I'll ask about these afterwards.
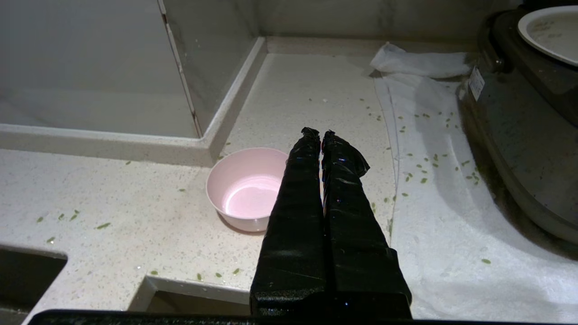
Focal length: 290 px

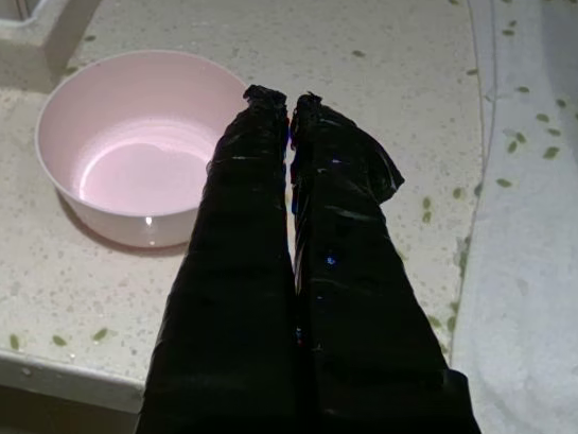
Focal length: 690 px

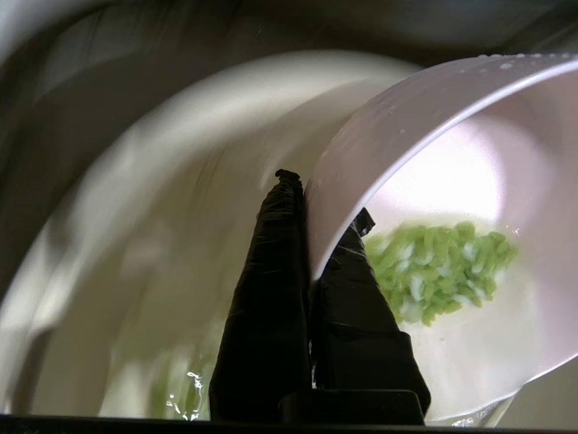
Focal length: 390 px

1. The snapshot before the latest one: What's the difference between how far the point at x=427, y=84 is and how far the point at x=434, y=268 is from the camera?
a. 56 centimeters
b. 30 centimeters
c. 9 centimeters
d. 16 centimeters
c
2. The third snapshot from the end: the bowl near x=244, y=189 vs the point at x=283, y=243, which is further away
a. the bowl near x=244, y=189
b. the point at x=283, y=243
a
